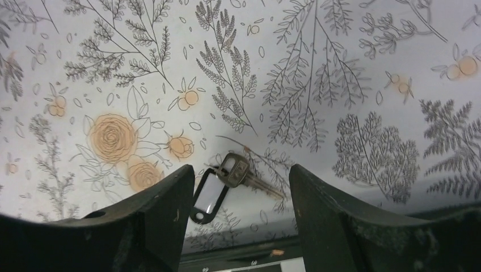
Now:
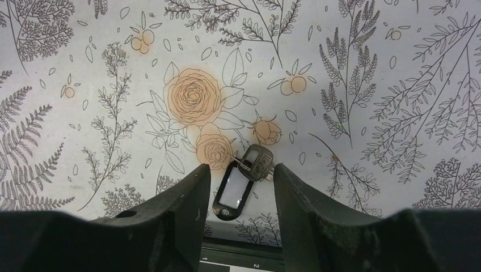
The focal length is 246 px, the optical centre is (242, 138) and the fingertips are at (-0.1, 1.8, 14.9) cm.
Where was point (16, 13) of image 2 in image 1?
out of view
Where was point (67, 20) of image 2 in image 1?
out of view
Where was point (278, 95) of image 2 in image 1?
[179, 112]
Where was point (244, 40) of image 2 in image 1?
[136, 77]
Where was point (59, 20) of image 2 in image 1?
out of view
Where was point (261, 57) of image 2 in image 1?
[154, 86]
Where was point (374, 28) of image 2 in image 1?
[234, 30]
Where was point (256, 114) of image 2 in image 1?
[166, 134]
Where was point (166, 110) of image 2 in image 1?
[94, 156]
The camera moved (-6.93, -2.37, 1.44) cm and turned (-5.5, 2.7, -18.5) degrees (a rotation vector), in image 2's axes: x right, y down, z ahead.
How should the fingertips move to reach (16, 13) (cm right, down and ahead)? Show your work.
Match in image 1: out of view, so can't triangulate
Depth ≈ 17.2 cm
Right of the camera ≈ -16.0 cm
Down from the camera ≈ -8.8 cm
Offset = (right, down, depth) − fingertips = (-16.0, -8.8, 17.2) − (-0.1, 1.8, 14.9) = (-15.9, -10.6, 2.3) cm
If I closed now, would that point be between the fingertips? no
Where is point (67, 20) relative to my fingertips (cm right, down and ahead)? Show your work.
Match in image 1: out of view, so can't triangulate
Depth ≈ 16.9 cm
Right of the camera ≈ -12.2 cm
Down from the camera ≈ -8.3 cm
Offset = (right, down, depth) − fingertips = (-12.2, -8.3, 16.9) − (-0.1, 1.8, 14.9) = (-12.1, -10.1, 2.0) cm
If I closed now, would that point be between the fingertips? no
